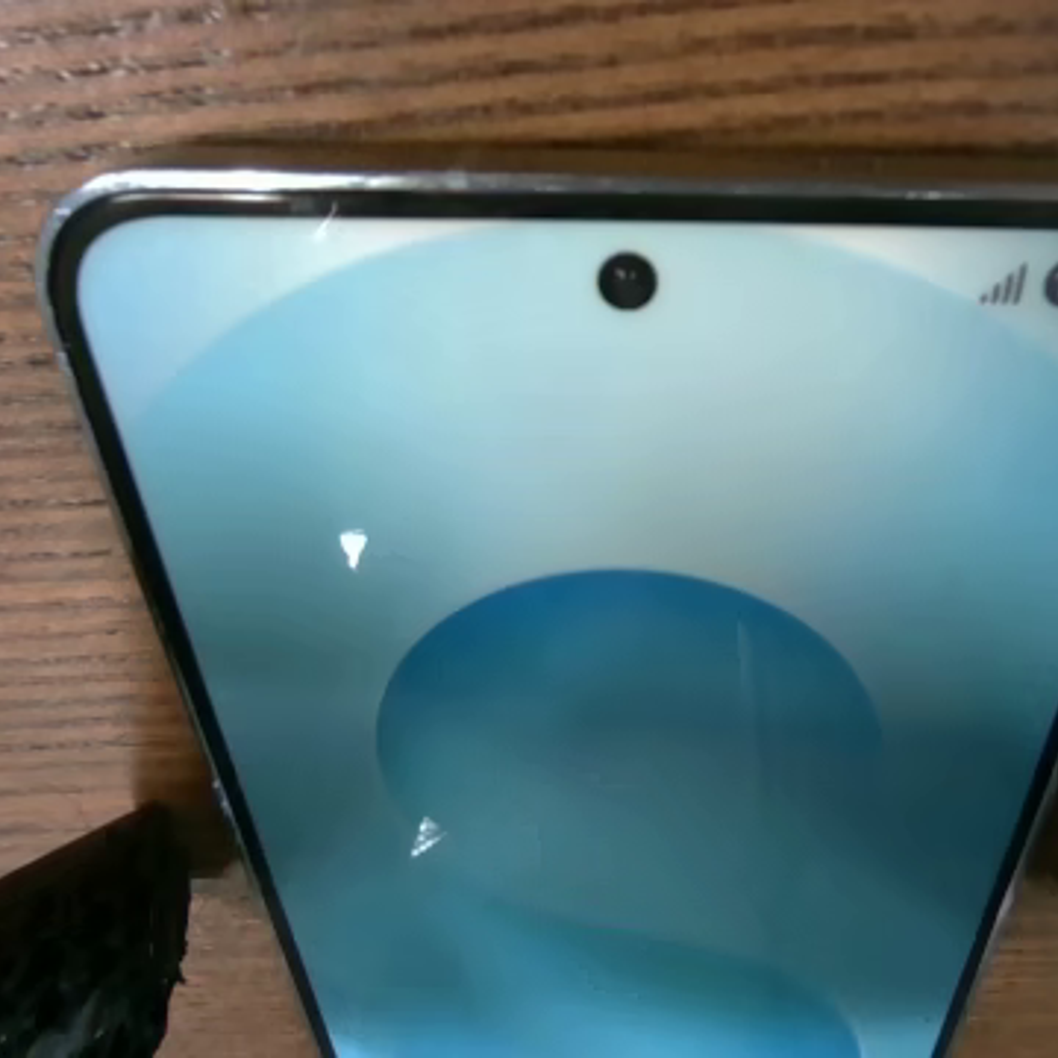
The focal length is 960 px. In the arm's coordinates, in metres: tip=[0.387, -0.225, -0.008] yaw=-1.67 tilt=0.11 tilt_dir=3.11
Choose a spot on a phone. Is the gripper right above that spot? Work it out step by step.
Phone: pixel (642, 474)
Spot straight below the gripper: (638, 869)
Gap right in the picture ≈ 0.000 m
Gap up in the picture ≈ 0.047 m
Picture right, in the arm's axes = (cos(yaw), sin(yaw)) = (cos(-1.67), sin(-1.67)) = (-0.099, -0.995)
Picture up, in the arm's axes = (-sin(yaw), cos(yaw)) = (0.995, -0.099)
Move = gap right × picture right + gap up × picture up = 0.000 × (-0.099, -0.995) + 0.047 × (0.995, -0.099) = (0.047, -0.005) m
New position = tip + move = (0.387, -0.225) + (0.047, -0.005) = (0.434, -0.230) m
Length of the move = √(0.047² + (-0.005)²) = 0.047 m
Lined up (within 0.02 m)? 0.047 ≥ 0.02, so no
